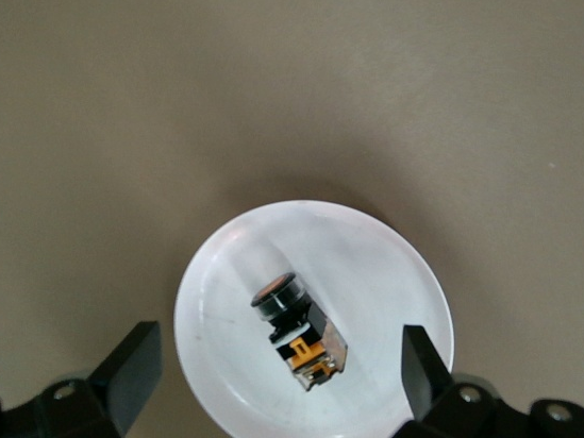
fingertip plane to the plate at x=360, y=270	10.4 centimetres.
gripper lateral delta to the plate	4.3 centimetres to the right.
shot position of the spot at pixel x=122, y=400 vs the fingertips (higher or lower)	Lower.
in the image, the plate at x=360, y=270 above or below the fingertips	Above.
